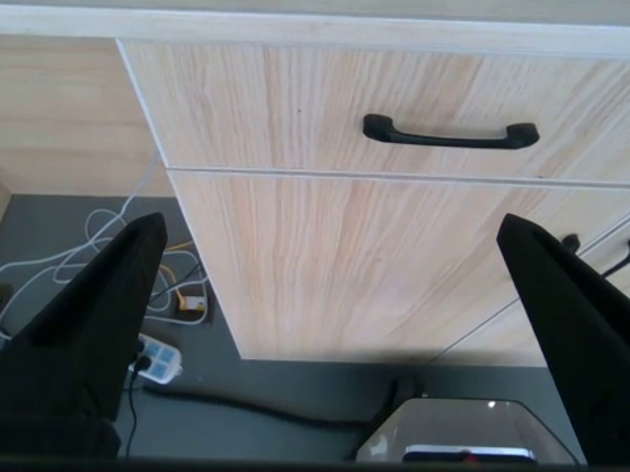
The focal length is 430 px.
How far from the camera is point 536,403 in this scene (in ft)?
3.284

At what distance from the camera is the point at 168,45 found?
0.258 meters

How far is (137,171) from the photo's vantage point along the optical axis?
1.039m

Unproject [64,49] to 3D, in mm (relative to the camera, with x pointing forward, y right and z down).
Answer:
(789, -455, -341)

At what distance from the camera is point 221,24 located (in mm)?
246

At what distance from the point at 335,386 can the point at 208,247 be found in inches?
23.81

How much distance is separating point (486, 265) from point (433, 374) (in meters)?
0.551

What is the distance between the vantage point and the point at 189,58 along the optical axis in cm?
26.7

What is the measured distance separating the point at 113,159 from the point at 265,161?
780mm

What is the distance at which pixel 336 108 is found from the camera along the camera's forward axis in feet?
1.005

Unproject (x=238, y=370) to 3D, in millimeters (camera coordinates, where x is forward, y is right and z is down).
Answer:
(966, -171, 300)

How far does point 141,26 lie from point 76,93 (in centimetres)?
71.5

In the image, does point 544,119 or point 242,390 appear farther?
point 242,390

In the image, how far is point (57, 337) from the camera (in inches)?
3.25

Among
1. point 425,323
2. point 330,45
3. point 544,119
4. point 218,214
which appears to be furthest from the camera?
point 425,323

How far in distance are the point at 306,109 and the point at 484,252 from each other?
0.296 m

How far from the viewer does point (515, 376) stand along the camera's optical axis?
1.014 metres

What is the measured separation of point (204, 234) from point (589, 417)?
0.410 m

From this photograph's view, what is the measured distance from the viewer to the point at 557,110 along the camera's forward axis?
0.310 m

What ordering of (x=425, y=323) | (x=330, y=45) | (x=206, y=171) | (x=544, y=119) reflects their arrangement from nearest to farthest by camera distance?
(x=330, y=45)
(x=544, y=119)
(x=206, y=171)
(x=425, y=323)

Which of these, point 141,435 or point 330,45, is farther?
point 141,435

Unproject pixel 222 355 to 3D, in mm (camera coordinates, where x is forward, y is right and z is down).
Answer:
(976, -208, 270)

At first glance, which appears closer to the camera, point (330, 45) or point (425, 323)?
point (330, 45)
